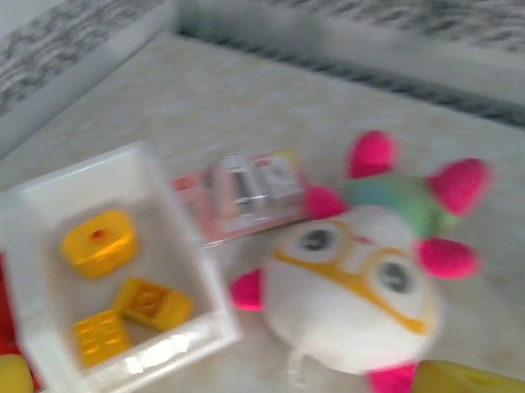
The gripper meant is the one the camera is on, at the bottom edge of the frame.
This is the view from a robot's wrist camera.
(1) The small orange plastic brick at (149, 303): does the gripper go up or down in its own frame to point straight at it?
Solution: down
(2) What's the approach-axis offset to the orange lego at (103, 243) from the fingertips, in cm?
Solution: approximately 22.6 centimeters
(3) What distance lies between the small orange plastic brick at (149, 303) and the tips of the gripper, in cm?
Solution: approximately 22.5 centimeters
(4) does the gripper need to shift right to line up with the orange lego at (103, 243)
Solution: no
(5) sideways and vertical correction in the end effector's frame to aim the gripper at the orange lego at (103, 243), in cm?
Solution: 9.9 centimeters left / 7.8 centimeters down
